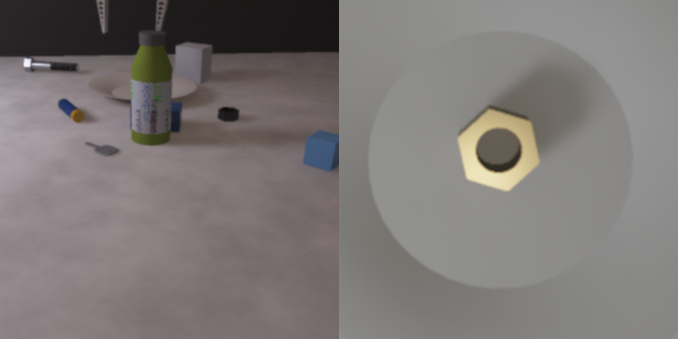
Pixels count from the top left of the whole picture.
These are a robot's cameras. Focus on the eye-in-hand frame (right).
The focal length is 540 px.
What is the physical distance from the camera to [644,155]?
20.4 centimetres

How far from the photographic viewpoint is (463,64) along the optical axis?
0.193 m

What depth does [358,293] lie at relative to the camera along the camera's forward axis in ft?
0.665

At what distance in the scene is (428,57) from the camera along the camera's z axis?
0.192 metres

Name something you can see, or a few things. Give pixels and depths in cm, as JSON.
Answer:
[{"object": "plate", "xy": [573, 223], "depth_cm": 21.1}, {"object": "nut", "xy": [505, 169], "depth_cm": 19.4}]
